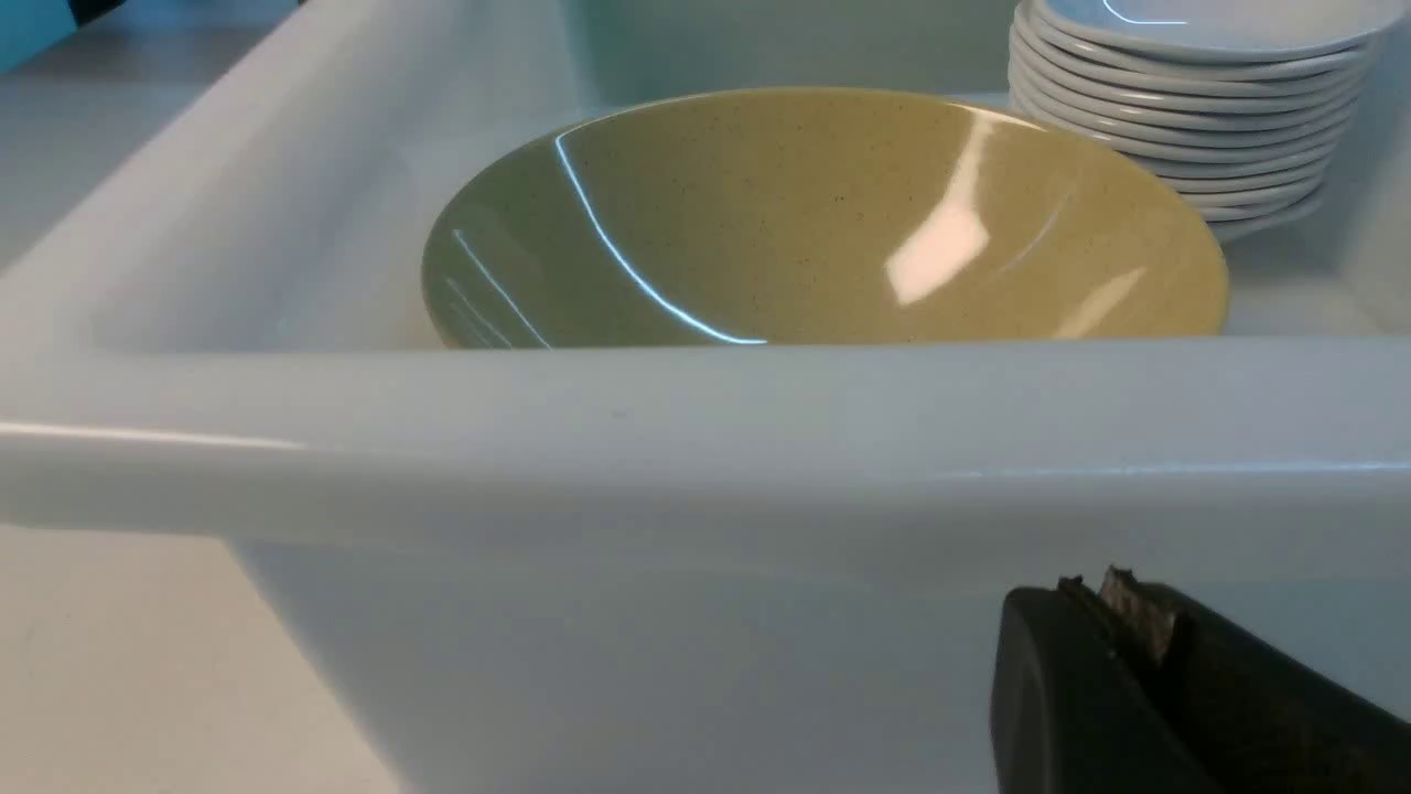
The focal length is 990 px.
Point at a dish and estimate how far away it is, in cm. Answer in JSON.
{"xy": [1203, 31], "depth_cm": 37.8}
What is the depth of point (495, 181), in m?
0.30
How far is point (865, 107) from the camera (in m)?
0.35
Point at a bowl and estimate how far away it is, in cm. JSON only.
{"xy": [790, 216], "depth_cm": 35.7}
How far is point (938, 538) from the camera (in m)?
0.12
